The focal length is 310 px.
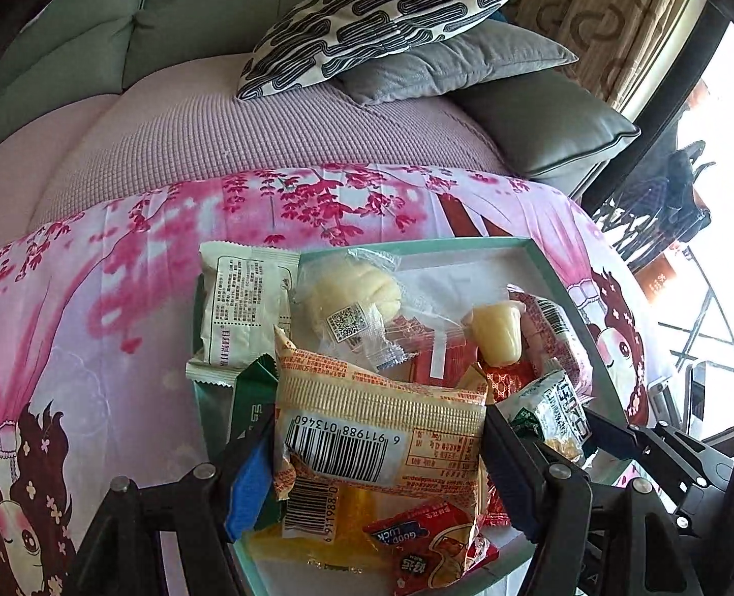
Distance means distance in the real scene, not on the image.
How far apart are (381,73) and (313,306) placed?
0.386m

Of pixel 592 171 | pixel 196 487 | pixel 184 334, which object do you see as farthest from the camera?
pixel 592 171

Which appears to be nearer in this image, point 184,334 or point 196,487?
point 196,487

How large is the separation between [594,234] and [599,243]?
22 mm

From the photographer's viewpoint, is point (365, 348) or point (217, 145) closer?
point (365, 348)

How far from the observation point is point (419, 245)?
233 mm

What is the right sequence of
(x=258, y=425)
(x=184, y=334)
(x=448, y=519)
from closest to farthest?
(x=258, y=425) → (x=448, y=519) → (x=184, y=334)

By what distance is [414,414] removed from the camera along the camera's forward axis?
0.093m

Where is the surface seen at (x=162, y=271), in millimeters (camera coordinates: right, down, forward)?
(-156, -24, 202)

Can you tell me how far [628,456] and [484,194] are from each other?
30.4cm

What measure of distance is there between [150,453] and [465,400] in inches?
7.04

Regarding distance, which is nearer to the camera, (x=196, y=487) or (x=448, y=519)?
(x=196, y=487)

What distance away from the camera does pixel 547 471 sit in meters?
0.064

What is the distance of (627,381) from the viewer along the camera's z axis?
236mm

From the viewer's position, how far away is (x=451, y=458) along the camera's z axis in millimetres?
90

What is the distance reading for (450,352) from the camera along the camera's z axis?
0.604 feet

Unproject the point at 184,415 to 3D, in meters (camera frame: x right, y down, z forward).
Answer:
(-0.112, 0.068, 0.155)

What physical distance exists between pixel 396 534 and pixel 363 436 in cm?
6.7

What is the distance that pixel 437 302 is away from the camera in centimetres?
23.6

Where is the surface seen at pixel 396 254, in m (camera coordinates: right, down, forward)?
(0.022, -0.033, 0.231)

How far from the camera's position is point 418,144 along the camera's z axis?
38.0 cm

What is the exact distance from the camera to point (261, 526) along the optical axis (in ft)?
0.347

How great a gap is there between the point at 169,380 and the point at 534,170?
52.4 cm
